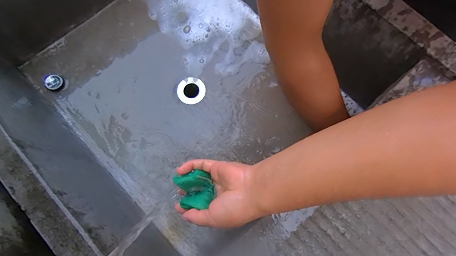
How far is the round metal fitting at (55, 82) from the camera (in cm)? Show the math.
Opposite edges: (43, 82), (65, 82)
Actual span: about 4.4 cm
Span in pixels = 65 - 43 = 22 px
Focal length: about 260 px
Depth = focal length * actual span / span in pixels = 260 * 4.4 / 22 = 52.0 cm
